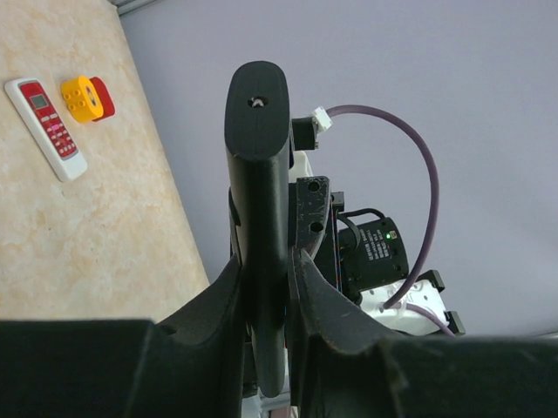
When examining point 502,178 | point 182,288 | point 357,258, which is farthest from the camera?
point 502,178

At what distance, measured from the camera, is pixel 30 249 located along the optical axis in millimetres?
404

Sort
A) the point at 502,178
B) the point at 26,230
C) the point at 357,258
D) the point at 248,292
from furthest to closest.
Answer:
the point at 502,178, the point at 26,230, the point at 357,258, the point at 248,292

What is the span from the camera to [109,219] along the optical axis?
56.5cm

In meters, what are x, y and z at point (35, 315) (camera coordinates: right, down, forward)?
(-0.255, 0.112, 0.386)

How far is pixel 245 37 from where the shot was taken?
2.788 ft

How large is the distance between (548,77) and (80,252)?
939 mm

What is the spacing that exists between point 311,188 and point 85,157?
439 mm

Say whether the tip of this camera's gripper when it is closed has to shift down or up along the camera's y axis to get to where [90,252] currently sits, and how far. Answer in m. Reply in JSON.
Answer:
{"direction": "down", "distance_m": 0.040}

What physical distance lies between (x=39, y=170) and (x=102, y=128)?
0.628 feet

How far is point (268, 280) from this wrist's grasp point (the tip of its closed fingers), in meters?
0.042

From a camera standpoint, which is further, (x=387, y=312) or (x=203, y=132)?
(x=203, y=132)

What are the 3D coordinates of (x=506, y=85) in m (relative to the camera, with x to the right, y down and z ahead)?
(0.483, -0.262, 0.802)

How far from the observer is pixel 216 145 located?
0.888m

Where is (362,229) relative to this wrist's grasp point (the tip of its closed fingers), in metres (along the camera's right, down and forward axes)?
(0.074, -0.002, 0.178)

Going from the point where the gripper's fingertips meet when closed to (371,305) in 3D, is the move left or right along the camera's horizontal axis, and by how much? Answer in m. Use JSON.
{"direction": "right", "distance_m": 0.102}

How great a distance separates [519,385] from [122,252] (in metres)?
0.604

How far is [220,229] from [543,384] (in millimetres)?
900

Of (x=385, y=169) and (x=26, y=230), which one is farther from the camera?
(x=385, y=169)

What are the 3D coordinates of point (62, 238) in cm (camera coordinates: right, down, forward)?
(-26.8, 3.6, 45.8)

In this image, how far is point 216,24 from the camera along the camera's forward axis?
0.854 meters

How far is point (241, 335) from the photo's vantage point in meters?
0.108

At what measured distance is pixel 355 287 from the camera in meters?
0.319

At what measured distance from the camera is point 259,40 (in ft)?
2.779

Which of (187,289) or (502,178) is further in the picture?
(502,178)

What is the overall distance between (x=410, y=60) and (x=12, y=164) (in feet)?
2.491

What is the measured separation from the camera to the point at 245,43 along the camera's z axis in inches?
33.52
